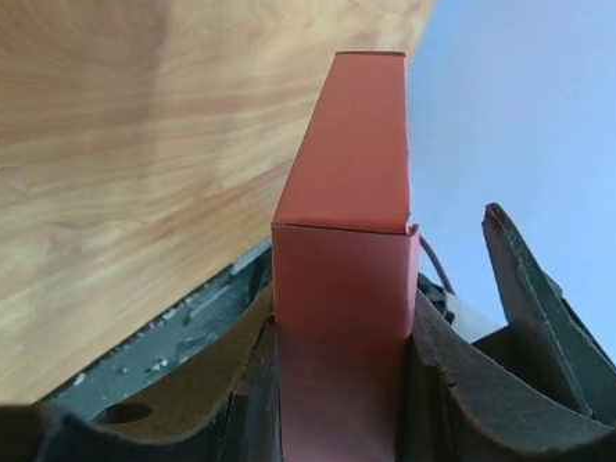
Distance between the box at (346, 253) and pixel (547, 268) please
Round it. approximately 0.76 m
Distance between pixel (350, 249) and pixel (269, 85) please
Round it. approximately 0.25 m
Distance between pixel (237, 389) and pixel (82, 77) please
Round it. approximately 0.14 m
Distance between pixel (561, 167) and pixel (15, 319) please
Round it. approximately 0.70 m
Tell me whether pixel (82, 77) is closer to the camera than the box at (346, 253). no
